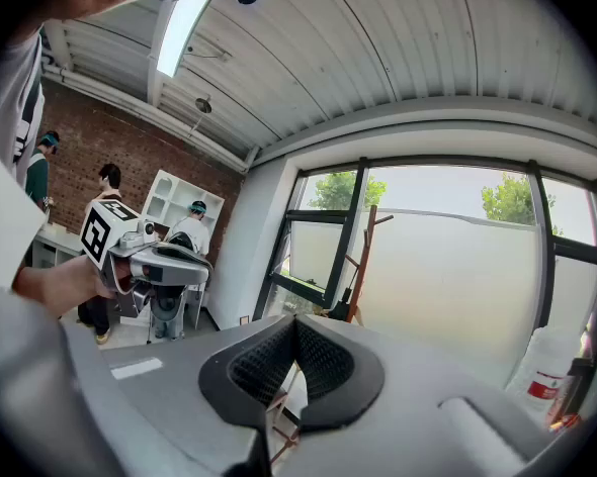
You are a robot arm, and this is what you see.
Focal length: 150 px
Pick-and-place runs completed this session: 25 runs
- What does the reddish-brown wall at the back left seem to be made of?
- It seems to be made of brick.
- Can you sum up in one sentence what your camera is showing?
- It's a wide fisheye view of a bright room with large windows, with a gripper in the foreground and several people over on the left.
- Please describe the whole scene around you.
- A gripper with dark, textured jaws fills the lower middle of the view, and a hand on the left holds another device that has a black-and-white square marker on it. Behind it, a few people are near a white shelf unit and a brick wall. Large dark-framed windows with frosted lower panes let in daylight, and trees show outside.
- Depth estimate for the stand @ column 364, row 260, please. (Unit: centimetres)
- Looks like 67 cm.
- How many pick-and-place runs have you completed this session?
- 25 runs
